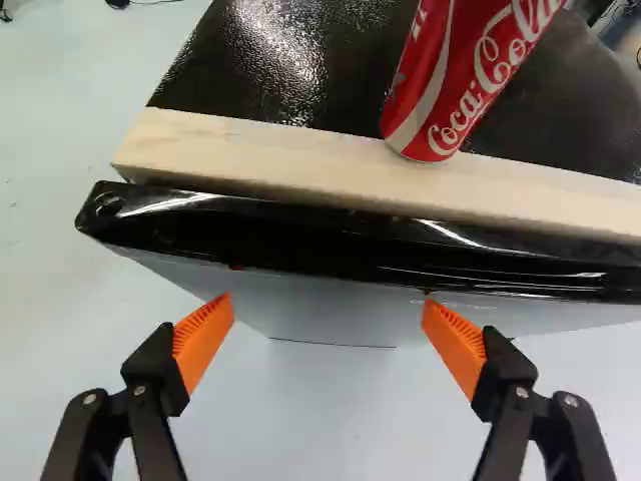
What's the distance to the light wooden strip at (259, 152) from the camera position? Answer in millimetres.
150 mm, roughly.

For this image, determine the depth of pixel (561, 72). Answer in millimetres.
The depth is 234 mm.

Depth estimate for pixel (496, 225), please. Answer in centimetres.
Maybe 15.2 cm.

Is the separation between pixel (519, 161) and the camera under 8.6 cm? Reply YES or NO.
NO

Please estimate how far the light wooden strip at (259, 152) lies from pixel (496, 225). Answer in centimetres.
approx 15.6 cm

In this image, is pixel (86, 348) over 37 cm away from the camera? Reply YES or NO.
YES

